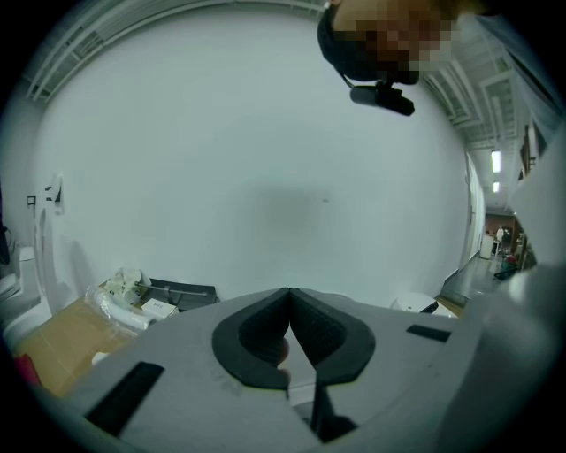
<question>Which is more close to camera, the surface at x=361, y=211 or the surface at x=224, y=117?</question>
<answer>The surface at x=224, y=117.</answer>
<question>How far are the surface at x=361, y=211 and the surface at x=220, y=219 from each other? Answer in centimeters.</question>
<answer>~54.2 cm.</answer>
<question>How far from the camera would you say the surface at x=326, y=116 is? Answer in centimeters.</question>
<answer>~44.4 cm.</answer>
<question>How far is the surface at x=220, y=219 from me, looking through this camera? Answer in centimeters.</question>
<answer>~41.2 cm.</answer>
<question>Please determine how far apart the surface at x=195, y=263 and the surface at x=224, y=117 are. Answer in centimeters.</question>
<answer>~52.8 cm.</answer>
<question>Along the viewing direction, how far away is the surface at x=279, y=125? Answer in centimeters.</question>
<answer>~41.4 cm.</answer>
